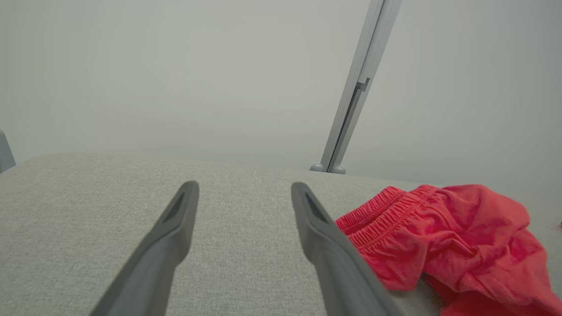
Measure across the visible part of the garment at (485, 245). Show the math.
Physical span ≈ 10.2 cm
Edge pixels: (445, 301), (517, 202)
Span in the image = sqrt((517 - 445)^2 + (301 - 202)^2) = 122 px
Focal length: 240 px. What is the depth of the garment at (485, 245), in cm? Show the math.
Depth = focal length * physical span / span in the image = 240 * 10.2 / 122 = 20.1 cm
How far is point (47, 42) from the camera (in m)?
0.585
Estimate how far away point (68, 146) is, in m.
0.733
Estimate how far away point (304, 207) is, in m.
0.086
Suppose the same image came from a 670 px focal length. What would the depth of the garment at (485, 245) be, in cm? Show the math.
Depth = focal length * physical span / span in the image = 670 * 10.2 / 122 = 56.0 cm
